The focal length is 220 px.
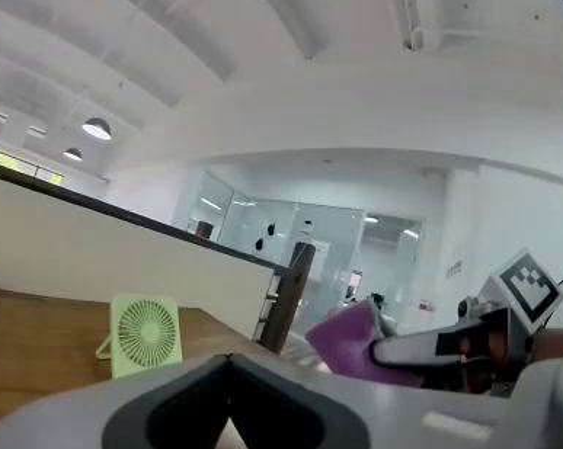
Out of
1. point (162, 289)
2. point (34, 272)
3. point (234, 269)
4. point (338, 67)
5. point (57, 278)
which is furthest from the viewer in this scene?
point (338, 67)

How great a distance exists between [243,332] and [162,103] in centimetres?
450.7

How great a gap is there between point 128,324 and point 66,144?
6345 mm

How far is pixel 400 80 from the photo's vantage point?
6.321 feet

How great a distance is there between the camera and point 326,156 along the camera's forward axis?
2216mm

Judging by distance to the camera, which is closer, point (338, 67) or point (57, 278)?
point (57, 278)

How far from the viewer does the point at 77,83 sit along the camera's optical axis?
2.69 m

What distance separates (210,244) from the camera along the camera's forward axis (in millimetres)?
823

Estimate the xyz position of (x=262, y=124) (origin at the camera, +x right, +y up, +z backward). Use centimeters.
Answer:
(-19.4, 122.1, -258.5)

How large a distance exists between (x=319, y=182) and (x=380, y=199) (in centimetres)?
110.1

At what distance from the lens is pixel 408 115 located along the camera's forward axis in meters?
1.79

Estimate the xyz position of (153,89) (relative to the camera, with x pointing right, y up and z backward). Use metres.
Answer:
(-2.231, 2.631, -3.356)

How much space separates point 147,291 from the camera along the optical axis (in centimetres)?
59.0

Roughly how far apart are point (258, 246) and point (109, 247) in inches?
151.01

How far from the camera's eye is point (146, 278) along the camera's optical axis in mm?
584

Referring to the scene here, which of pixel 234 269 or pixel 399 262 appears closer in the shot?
pixel 234 269

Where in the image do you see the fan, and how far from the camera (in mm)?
(147, 334), 280 mm

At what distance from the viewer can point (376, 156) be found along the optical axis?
195.4 cm
